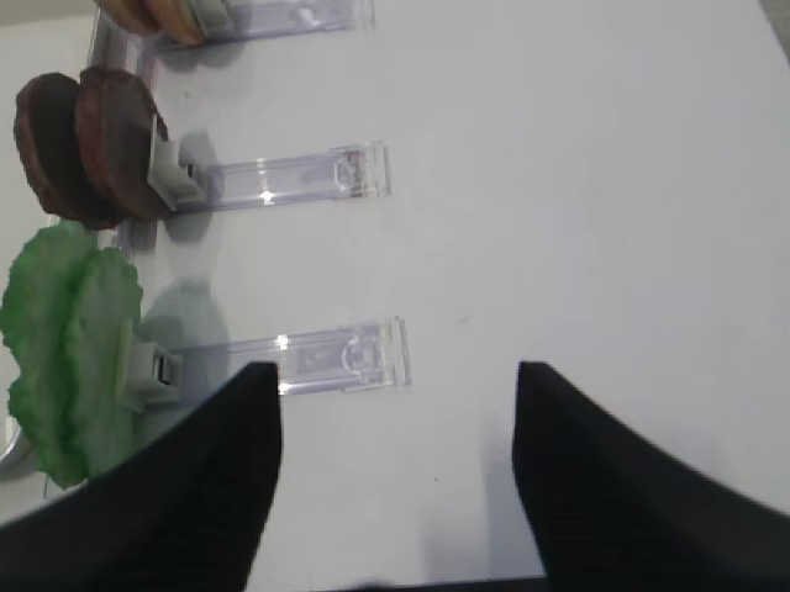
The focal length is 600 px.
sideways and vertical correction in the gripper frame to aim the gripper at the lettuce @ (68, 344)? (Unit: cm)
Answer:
13.1 centimetres to the left and 4.7 centimetres down
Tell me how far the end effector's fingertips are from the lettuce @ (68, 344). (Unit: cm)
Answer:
18.0 centimetres
